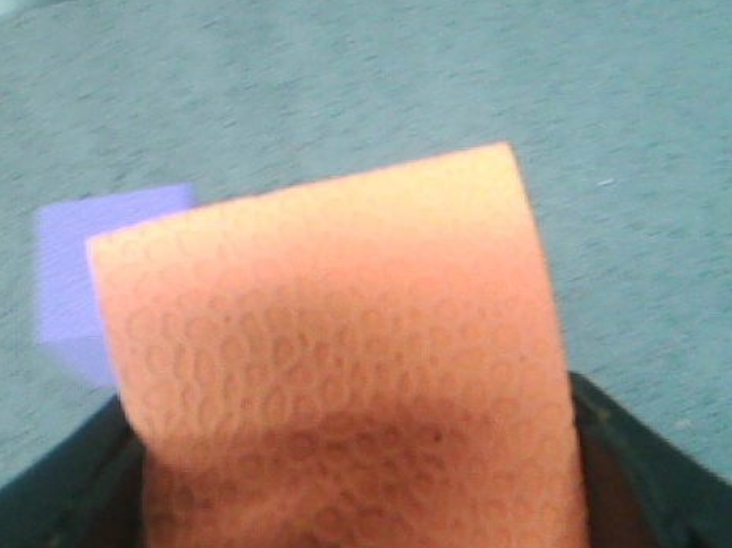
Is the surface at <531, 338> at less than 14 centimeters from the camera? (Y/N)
Y.
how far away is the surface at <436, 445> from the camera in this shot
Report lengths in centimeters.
9 centimeters.
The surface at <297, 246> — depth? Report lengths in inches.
4 inches.
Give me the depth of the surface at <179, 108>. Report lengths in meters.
0.40 meters.
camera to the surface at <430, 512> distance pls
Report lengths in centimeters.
9 centimeters.
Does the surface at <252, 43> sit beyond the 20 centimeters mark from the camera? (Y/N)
Y.
